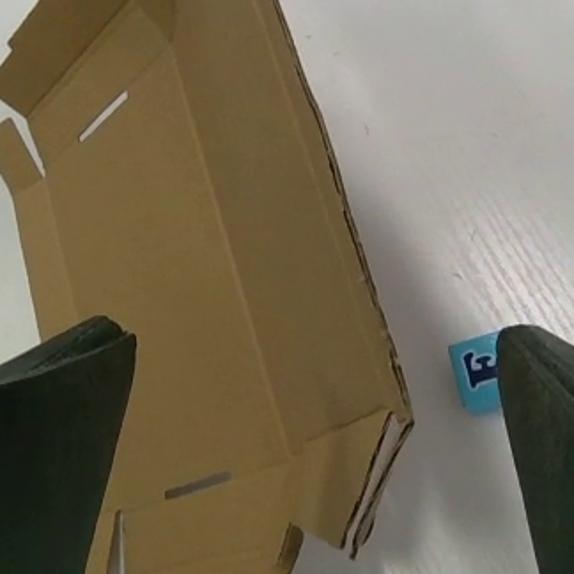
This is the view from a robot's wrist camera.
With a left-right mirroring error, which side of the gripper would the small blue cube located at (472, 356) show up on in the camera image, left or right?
Left
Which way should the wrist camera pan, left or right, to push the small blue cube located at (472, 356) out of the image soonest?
Left
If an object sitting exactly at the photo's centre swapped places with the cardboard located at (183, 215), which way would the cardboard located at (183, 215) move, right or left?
Right
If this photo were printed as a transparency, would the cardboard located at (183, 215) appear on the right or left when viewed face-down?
Right
